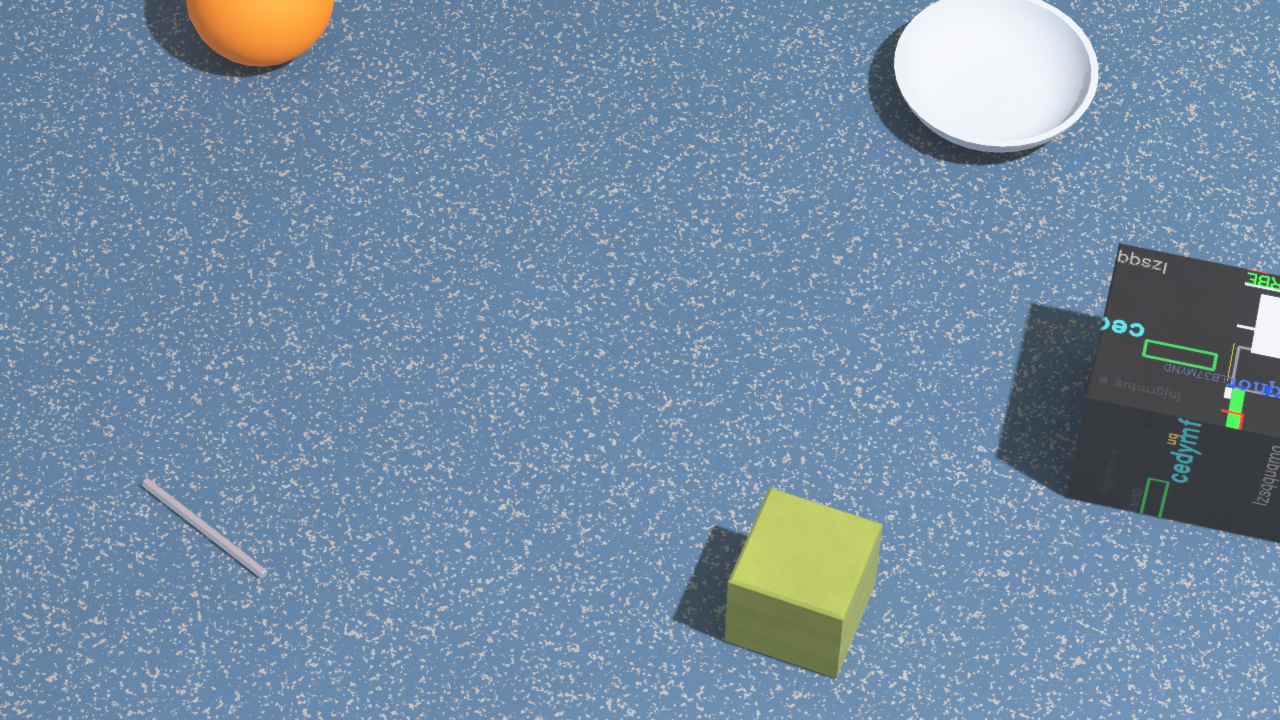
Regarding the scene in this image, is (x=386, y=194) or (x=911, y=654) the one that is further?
(x=386, y=194)

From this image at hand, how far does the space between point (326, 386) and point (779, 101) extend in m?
0.244

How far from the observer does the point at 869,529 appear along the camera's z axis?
1.300 metres

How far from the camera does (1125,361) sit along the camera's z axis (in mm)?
1315

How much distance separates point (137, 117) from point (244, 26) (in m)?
0.067

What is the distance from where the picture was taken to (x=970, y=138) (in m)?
1.441

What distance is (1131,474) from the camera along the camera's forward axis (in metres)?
1.340

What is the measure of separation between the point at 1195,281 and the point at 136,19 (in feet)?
1.608

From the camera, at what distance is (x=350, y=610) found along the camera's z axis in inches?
52.44

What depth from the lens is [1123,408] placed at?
4.284ft

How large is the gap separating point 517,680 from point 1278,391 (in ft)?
1.032

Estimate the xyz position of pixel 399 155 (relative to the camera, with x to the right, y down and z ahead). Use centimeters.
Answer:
(-10.4, -8.8, 146.4)

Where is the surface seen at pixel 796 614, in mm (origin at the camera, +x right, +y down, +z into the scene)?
(59, 97, 1287)

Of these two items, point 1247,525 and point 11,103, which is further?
point 11,103

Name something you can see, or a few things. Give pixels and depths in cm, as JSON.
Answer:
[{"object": "block", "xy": [802, 582], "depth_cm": 128.6}]

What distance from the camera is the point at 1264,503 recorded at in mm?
1333

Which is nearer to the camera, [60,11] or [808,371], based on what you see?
[808,371]

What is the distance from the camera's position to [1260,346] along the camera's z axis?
4.329 ft
